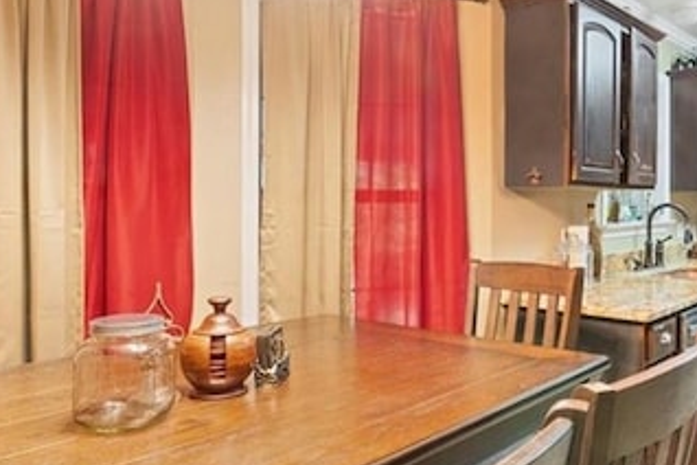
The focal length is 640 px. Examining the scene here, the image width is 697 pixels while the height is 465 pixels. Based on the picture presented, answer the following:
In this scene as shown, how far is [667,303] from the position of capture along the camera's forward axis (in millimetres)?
2460

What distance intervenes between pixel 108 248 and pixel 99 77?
58 cm

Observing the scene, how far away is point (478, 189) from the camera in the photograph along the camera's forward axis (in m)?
2.86

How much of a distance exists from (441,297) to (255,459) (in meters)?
1.78

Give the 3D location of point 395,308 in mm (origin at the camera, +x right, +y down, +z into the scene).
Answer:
(222, 326, 2798)

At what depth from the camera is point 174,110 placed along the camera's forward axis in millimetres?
2501

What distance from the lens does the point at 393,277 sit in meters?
2.80

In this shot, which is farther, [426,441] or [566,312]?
[566,312]

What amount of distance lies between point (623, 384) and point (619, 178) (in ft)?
7.91

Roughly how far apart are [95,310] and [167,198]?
1.48ft

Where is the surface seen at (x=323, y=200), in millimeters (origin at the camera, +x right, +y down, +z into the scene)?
(-86, -137, 2752)

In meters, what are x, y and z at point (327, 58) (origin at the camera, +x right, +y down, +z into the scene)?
(-0.07, -0.74, 2.73)

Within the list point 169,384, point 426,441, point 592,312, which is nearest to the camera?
point 426,441

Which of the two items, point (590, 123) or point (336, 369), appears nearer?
point (336, 369)

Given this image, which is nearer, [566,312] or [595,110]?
[566,312]

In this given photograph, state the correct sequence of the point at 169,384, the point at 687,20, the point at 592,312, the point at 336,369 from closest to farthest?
the point at 169,384 → the point at 336,369 → the point at 592,312 → the point at 687,20

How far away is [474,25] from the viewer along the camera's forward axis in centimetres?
286

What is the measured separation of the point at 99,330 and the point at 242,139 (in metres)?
1.46

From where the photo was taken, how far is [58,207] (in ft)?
7.42

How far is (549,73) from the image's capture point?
106 inches

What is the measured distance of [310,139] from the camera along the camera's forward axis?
2.75 m

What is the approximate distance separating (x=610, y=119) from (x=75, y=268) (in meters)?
2.29

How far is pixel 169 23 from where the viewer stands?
248 centimetres
